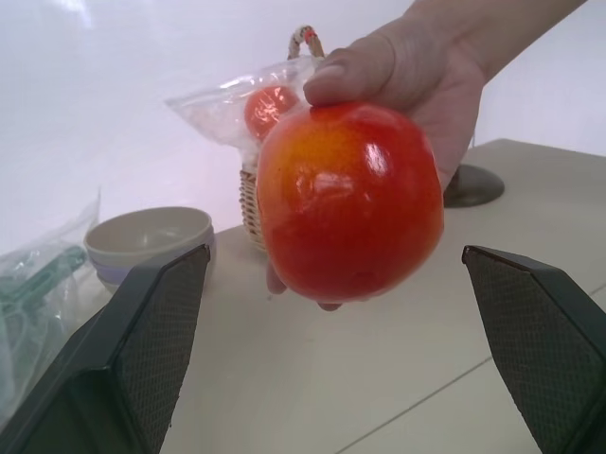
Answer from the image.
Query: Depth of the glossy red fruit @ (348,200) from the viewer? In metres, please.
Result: 0.102
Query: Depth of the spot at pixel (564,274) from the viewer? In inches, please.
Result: 3.1
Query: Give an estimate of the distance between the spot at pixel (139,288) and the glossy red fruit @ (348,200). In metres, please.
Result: 0.056
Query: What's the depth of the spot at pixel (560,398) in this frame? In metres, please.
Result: 0.068
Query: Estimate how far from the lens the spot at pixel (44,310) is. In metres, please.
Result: 0.389
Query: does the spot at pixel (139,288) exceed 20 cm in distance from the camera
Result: no
